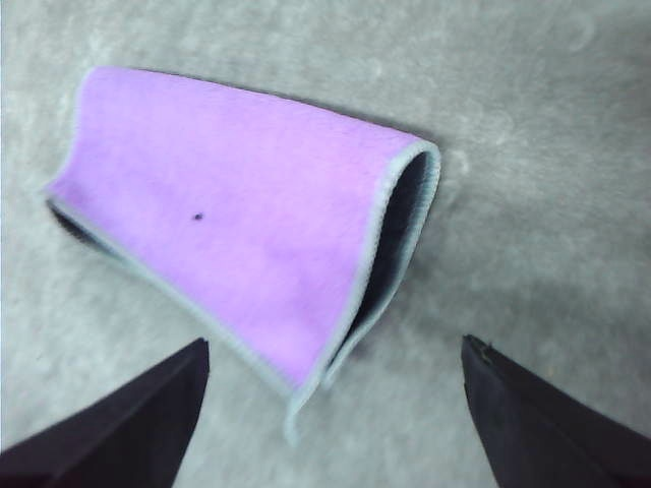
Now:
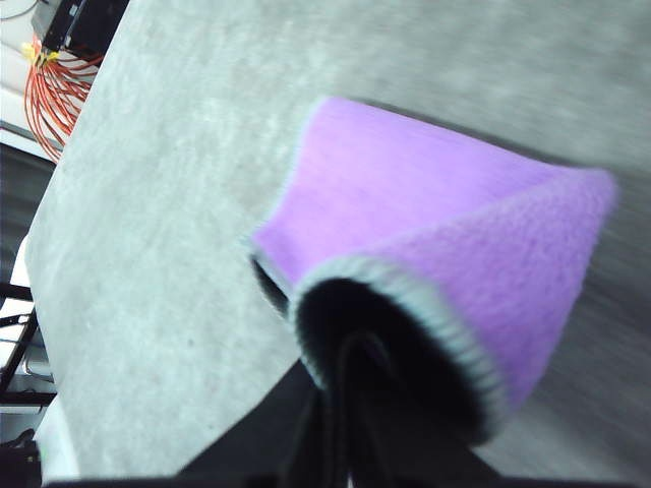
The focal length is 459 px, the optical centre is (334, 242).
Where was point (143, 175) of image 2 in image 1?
out of view
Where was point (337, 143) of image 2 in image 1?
[106, 100]
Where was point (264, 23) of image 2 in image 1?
[52, 21]
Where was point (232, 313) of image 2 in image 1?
[47, 263]
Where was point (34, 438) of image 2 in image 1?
out of view
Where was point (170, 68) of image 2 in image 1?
out of view
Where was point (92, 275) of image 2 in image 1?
out of view
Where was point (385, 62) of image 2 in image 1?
[143, 38]
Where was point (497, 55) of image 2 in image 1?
[211, 24]
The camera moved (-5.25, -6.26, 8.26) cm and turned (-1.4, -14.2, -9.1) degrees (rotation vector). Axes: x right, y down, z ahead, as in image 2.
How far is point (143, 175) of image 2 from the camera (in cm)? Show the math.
In image 1: out of view, so can't triangulate
Depth: about 42.9 cm
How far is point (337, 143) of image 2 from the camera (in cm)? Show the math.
In image 1: (106, 100)
Lens distortion: small
Corrected for the turn = (106, 100) rotated by (1.4, 14.2, 9.1) degrees = (256, 76)
Disparity in x = 256 - 337 = -81 px
Pixels from centre = 256 - 334 = -78 px
Depth = (focal length * move right - pixels from centre * move ahead) / disparity = (459 * (-5.25) - (-78) * 8.26) / (-81) = (-2409.75 - (-644.28)) / (-81) = -1765.47 / (-81) = 21.8 cm
